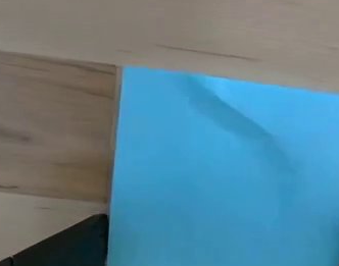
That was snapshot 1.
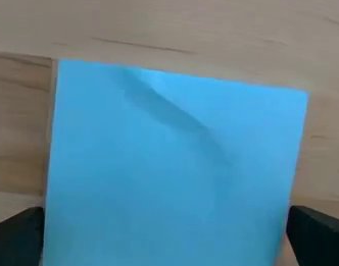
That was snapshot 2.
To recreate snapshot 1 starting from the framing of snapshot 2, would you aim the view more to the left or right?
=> Left
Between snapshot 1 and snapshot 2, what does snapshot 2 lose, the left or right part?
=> Left
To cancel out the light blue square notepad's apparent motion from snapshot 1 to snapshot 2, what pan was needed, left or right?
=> Left
